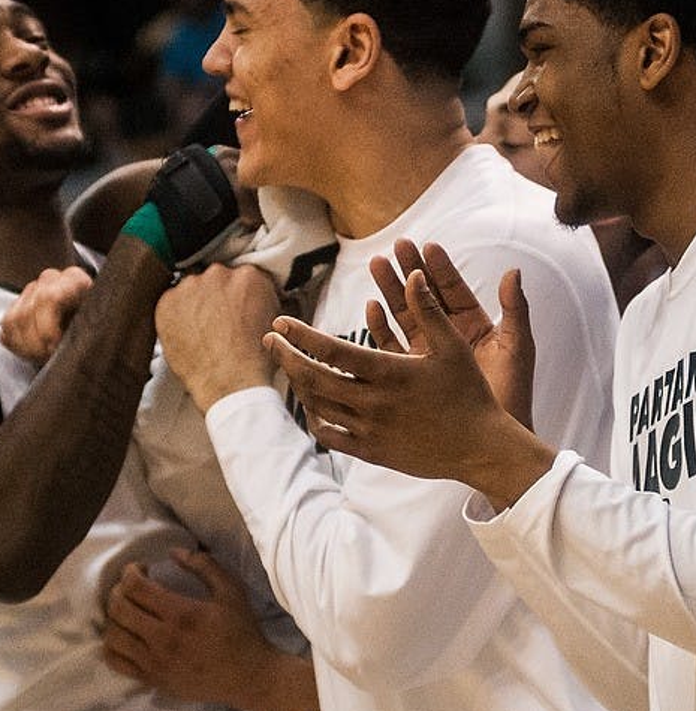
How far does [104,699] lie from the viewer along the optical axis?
374cm

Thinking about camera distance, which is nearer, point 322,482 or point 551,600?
point 551,600

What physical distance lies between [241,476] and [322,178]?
1.67 ft

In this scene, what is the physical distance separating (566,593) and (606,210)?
0.51 metres

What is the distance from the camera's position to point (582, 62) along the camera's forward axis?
298 centimetres

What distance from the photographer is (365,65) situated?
3.54 meters

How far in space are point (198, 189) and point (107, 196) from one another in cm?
79

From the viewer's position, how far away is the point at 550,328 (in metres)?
3.37

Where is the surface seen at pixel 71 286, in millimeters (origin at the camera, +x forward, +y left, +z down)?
(3728, 392, -97)

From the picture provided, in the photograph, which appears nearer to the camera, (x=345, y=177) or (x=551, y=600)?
(x=551, y=600)

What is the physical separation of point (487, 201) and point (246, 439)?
1.53 ft

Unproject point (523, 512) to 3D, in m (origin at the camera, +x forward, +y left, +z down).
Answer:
(2.69, -0.18, 0.16)

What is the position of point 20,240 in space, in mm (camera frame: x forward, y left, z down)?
(3997, 497, -175)

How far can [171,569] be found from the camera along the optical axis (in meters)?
3.83

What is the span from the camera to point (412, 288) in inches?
109

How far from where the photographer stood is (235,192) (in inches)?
146

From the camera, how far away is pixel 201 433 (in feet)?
12.3

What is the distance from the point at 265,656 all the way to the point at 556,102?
106cm

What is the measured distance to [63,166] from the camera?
13.0 ft

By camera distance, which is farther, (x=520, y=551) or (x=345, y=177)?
(x=345, y=177)

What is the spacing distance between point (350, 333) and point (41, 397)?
426 mm
